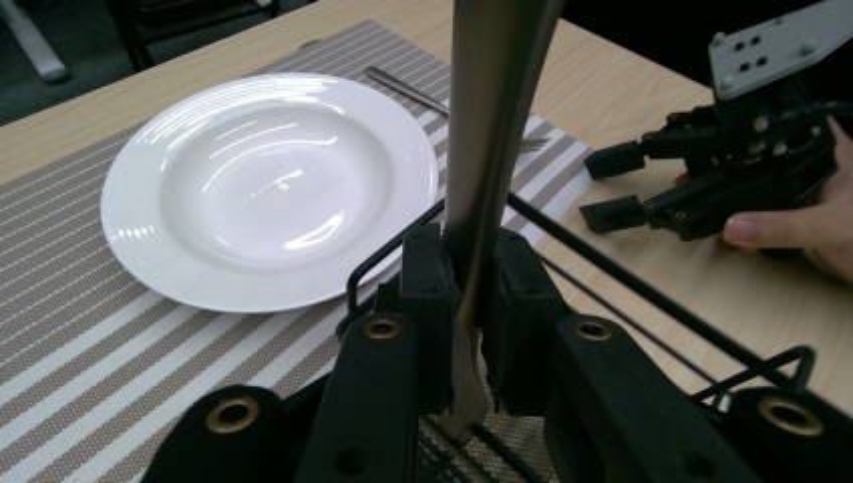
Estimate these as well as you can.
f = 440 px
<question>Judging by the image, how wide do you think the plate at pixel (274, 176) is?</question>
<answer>I'd estimate 0.206 m.</answer>
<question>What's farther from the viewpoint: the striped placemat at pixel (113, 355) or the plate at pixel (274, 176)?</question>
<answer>The plate, I'd say.</answer>
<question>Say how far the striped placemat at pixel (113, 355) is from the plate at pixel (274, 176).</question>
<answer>Straight line: 0.150 m.</answer>
